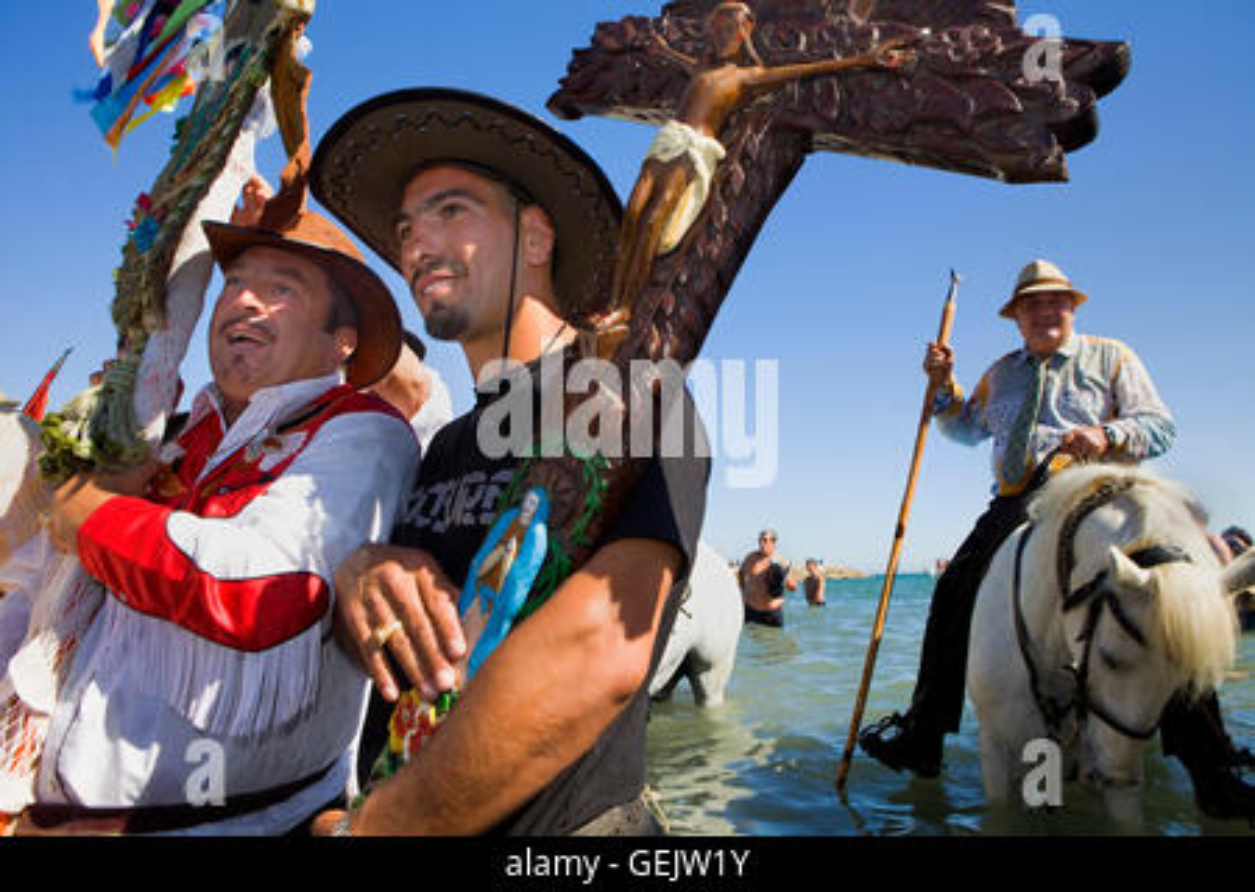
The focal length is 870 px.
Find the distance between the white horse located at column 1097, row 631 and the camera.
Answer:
77.7 in
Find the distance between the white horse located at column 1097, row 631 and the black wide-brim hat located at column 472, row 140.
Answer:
67.1 in
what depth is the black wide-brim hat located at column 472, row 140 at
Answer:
49.0 in
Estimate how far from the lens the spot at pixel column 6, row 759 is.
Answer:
42.9 in
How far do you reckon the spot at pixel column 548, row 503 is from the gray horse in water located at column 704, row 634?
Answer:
119.9 in
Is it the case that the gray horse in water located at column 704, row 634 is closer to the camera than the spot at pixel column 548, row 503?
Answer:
No
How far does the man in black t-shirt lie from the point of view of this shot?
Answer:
36.8 in
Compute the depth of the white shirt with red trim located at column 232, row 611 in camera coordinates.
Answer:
39.1 in
